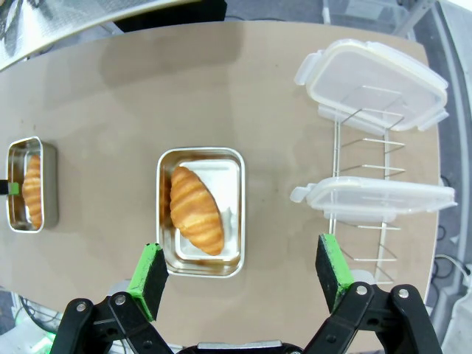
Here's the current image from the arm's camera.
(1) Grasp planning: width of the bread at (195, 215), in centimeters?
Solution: ~7.0 cm.
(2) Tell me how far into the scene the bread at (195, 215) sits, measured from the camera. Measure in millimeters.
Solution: ~380 mm.
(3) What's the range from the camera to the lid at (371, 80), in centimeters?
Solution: ~29.7 cm.
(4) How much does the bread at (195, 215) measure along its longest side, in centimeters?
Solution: ~14.1 cm.
